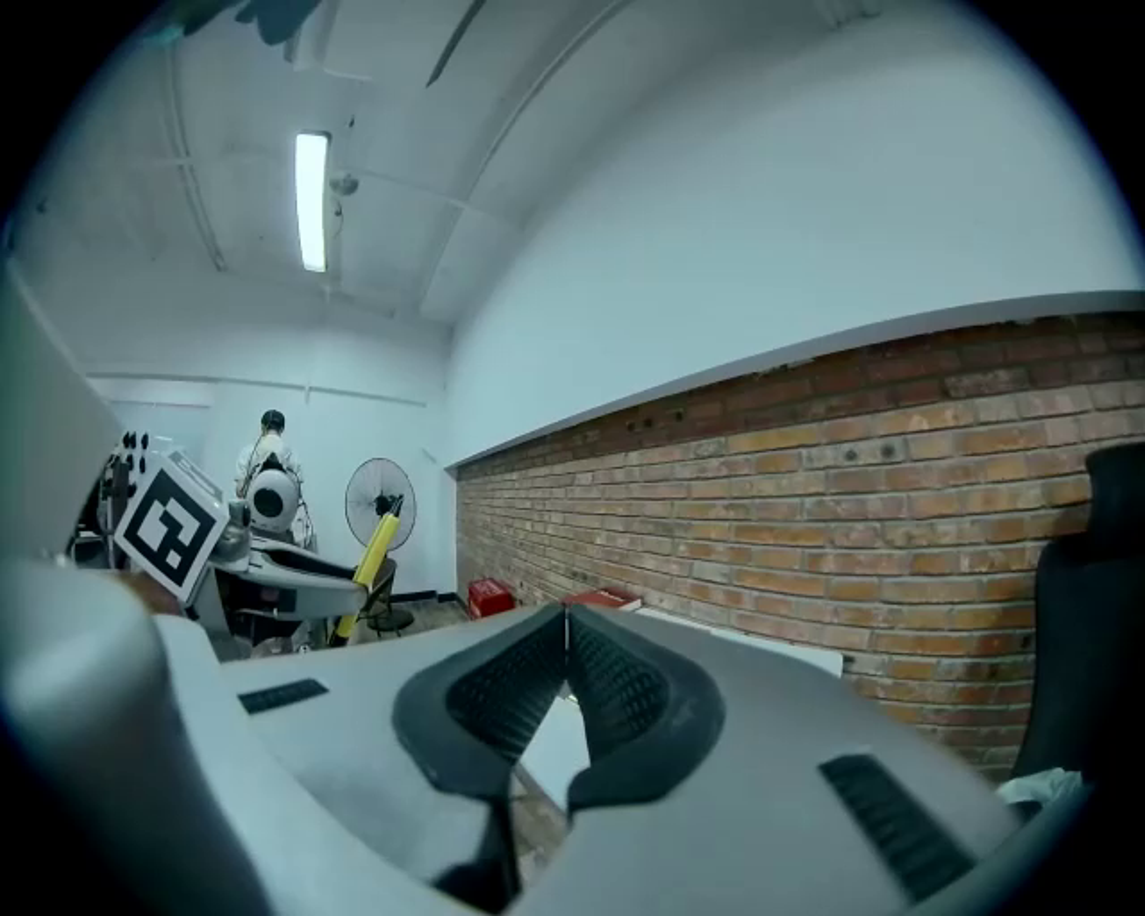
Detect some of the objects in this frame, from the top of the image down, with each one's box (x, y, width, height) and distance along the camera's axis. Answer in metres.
1. yellow post: [327, 513, 72, 135], 0.199 m
2. black office chair: [360, 556, 53, 77], 1.652 m
3. red box: [467, 578, 48, 41], 1.434 m

